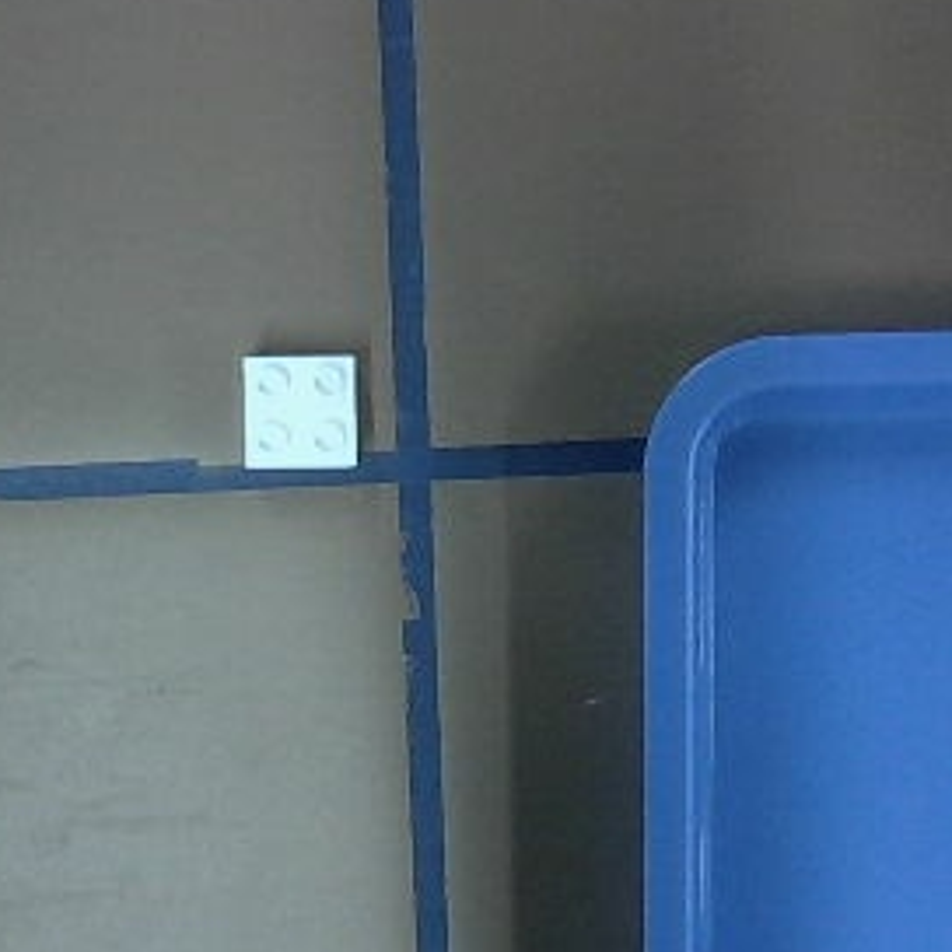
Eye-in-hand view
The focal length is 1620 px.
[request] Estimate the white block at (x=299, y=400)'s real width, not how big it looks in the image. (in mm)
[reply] Approximately 31 millimeters
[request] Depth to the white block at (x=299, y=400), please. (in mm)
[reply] Approximately 465 millimeters
